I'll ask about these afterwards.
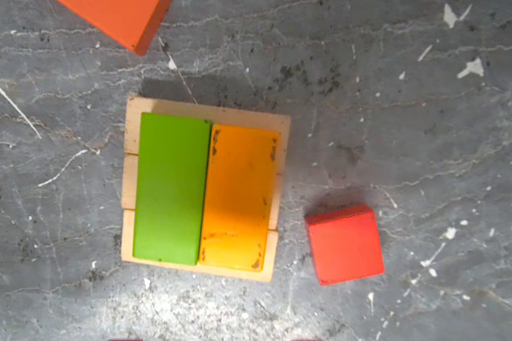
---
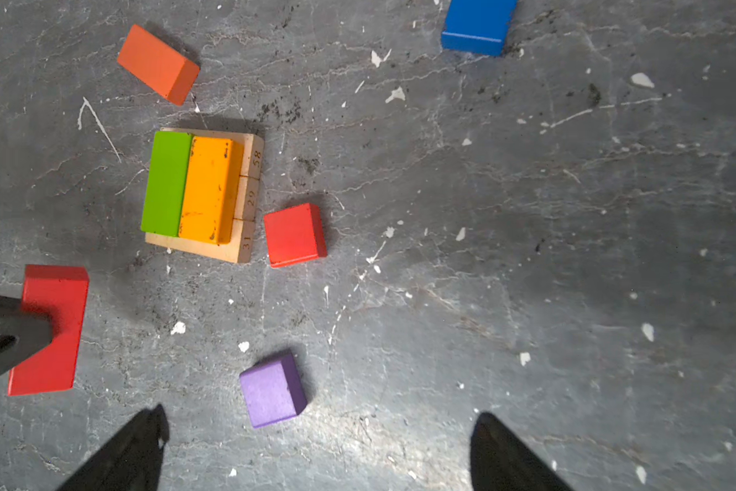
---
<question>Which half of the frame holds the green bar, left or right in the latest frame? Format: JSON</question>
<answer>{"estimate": "left"}</answer>
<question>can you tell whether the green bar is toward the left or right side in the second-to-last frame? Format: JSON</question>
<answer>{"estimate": "left"}</answer>
